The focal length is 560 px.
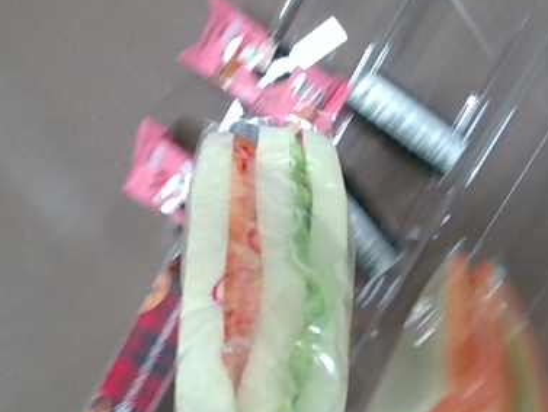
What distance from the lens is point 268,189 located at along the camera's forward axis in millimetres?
184

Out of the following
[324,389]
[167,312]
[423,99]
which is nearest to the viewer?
[324,389]

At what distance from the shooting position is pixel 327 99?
40.9cm

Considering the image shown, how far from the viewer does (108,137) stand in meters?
0.499

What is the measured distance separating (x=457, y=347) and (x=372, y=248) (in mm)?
94

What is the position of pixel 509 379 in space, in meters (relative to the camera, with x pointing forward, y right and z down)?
(0.246, 0.108, 0.079)

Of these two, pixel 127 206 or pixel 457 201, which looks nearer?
pixel 457 201

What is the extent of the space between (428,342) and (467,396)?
0.046m

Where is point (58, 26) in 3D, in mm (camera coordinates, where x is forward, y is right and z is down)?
(495, -182, -151)

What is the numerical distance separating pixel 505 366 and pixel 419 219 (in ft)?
0.743

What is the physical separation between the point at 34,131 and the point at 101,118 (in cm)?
6.3

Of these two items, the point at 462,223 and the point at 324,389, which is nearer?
the point at 324,389

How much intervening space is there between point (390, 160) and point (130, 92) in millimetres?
229

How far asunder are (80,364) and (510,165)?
0.424 metres

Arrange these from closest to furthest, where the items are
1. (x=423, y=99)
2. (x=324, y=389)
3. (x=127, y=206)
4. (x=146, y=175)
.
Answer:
(x=324, y=389) < (x=146, y=175) < (x=423, y=99) < (x=127, y=206)

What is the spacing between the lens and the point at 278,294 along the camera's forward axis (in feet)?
0.496

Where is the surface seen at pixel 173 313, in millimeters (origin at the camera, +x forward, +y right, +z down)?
(390, -69, 75)

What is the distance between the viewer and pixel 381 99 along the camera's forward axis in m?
0.323

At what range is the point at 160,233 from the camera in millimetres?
501

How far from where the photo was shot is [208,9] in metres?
0.477

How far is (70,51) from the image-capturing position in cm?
49.6

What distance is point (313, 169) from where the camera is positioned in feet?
0.629

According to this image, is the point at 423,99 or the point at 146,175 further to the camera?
the point at 423,99
